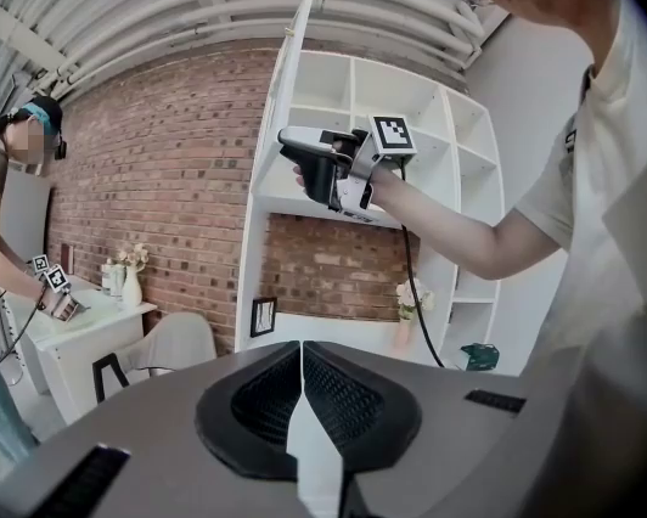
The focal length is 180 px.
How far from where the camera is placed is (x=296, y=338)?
75.6 centimetres

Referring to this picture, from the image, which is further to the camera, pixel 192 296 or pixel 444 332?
pixel 192 296

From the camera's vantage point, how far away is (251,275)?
58.3 cm

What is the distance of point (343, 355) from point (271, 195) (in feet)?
1.606

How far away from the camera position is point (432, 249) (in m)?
0.703

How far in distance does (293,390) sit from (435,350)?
70.4cm

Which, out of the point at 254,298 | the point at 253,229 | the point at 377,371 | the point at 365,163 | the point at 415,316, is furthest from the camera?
the point at 415,316

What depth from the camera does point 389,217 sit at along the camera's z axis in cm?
60.4

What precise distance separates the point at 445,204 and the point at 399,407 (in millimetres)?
751

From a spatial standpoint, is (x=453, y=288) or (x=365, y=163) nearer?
(x=365, y=163)

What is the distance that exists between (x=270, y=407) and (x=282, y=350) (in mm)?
31

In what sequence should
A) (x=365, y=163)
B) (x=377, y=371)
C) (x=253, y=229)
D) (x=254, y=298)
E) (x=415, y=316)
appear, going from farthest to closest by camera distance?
(x=415, y=316)
(x=254, y=298)
(x=253, y=229)
(x=365, y=163)
(x=377, y=371)

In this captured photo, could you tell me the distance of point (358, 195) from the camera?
242 mm

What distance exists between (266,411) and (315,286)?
76.4 cm

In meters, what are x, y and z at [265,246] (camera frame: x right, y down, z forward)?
(-0.258, -0.057, 0.794)

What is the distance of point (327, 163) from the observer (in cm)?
25.8

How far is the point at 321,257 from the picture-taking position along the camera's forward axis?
0.829 metres

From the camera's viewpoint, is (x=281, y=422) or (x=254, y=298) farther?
(x=254, y=298)

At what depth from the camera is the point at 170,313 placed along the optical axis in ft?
2.447

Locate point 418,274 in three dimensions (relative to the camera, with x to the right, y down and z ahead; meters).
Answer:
(0.421, 0.068, 0.773)

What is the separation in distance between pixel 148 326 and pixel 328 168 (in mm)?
1192

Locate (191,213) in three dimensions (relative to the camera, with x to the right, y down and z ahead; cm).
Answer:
(-63.5, -22.1, 74.2)

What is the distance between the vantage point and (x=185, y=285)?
0.754 metres
